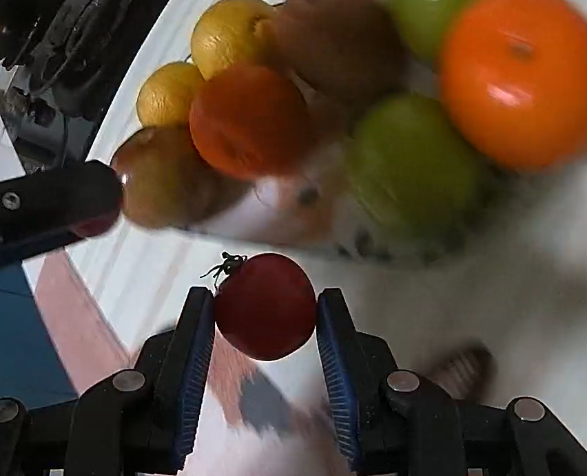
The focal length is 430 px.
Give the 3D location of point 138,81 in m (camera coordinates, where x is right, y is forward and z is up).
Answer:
(-0.160, 0.400, 0.161)

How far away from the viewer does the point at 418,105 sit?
0.150 meters

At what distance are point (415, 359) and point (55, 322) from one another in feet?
1.227

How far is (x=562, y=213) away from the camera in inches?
6.21

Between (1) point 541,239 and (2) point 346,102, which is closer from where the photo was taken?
(1) point 541,239

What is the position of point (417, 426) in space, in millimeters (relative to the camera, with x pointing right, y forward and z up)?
(21, 66, -33)

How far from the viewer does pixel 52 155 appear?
50.0cm

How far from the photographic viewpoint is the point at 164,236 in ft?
1.022

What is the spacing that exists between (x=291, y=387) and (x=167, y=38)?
35.3 centimetres

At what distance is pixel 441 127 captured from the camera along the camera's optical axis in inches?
5.62

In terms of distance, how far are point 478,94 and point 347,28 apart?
79 mm

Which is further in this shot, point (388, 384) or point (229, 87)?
point (229, 87)

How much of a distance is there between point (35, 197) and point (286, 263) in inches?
3.00

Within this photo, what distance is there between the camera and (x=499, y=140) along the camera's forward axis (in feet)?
0.399

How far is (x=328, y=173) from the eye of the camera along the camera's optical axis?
0.227 metres

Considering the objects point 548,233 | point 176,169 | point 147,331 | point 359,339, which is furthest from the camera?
point 147,331

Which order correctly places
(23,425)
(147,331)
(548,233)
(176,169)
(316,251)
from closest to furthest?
(23,425)
(548,233)
(316,251)
(176,169)
(147,331)

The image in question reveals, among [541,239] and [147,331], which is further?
[147,331]

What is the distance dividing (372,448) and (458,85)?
0.109 meters

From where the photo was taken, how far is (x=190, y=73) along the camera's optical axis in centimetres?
25.1

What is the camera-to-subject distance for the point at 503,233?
173 mm

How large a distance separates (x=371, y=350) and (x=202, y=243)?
210 mm

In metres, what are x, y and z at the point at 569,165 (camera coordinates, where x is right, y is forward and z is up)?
(0.123, 0.158, 0.028)
